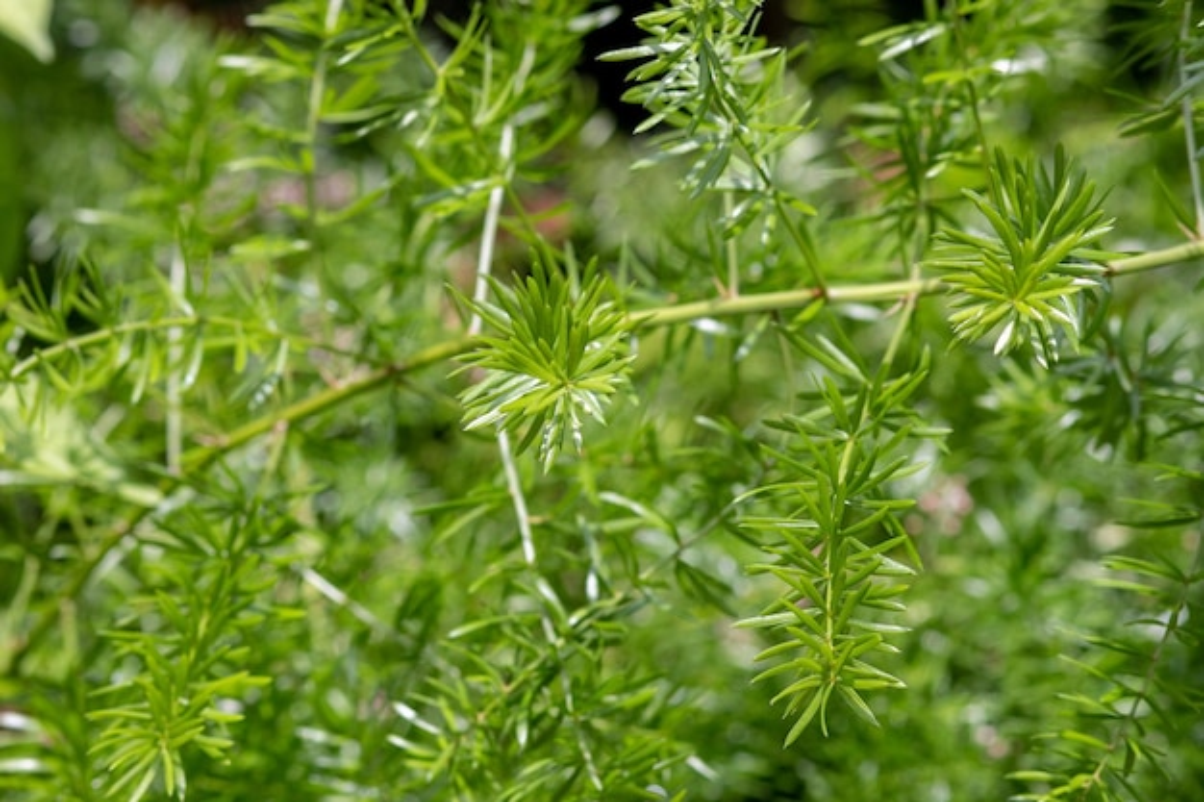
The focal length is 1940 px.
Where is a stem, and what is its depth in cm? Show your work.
Pixel: (326, 402)
Edges: (183, 460), (472, 341)
Span in pixels = √((472 - 183)² + (460 - 341)²) = 313 px
Physical span ≈ 6.7 cm
Distance = focal length · physical span / span in pixels = 1940 · 6.7 / 313 = 41.5 cm
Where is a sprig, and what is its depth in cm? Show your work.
Pixel: (547, 360)
Edges: (518, 449), (587, 268)
Span in pixels = √((587 - 518)² + (449 - 268)²) = 194 px
Physical span ≈ 3.2 cm
Distance = focal length · physical span / span in pixels = 1940 · 3.2 / 194 = 32.0 cm
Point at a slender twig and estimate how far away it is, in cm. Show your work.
Pixel: (175, 368)
Edges: (172, 474), (177, 235)
Span in pixels = √((177 - 172)² + (474 - 235)²) = 239 px
Physical span ≈ 5.4 cm
Distance = focal length · physical span / span in pixels = 1940 · 5.4 / 239 = 43.8 cm
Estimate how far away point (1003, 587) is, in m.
0.50
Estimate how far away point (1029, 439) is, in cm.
44.6
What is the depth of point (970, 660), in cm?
51.3
